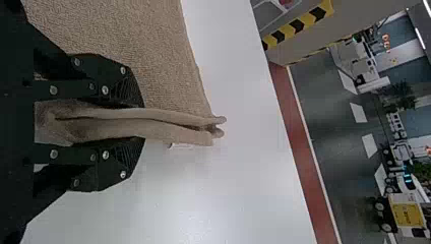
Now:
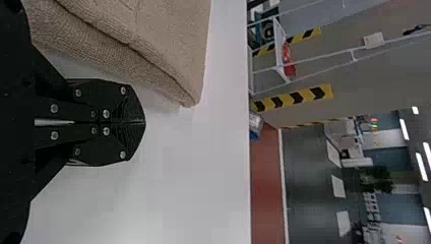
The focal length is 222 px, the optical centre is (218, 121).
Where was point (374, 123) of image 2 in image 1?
[386, 40]
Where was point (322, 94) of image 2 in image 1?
[323, 12]
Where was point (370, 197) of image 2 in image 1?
[393, 117]
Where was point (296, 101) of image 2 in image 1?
[297, 29]
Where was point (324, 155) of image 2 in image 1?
[339, 85]
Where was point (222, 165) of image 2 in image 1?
[240, 46]
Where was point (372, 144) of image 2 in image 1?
[387, 64]
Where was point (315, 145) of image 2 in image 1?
[328, 77]
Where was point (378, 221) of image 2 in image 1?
[405, 137]
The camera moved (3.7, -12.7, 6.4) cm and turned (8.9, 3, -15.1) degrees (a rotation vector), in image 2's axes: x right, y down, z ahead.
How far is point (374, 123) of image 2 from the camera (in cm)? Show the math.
Same point in image 1: (386, 40)
Lens distortion: small
With the camera's turn undone = (386, 40) rotated by (-8.9, -3, 15.1) degrees = (374, 120)
Shift in y = 120 - 123 = -3 px, too small to triangulate
Estimated depth ≈ 1073.8 cm
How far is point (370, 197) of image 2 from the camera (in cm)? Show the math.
Same point in image 1: (393, 117)
Lens distortion: small
With the camera's turn undone = (393, 117) rotated by (-8.9, -3, 15.1) degrees = (370, 195)
Shift in y = 195 - 197 = -2 px, too small to triangulate
Estimated depth ≈ 1115.8 cm
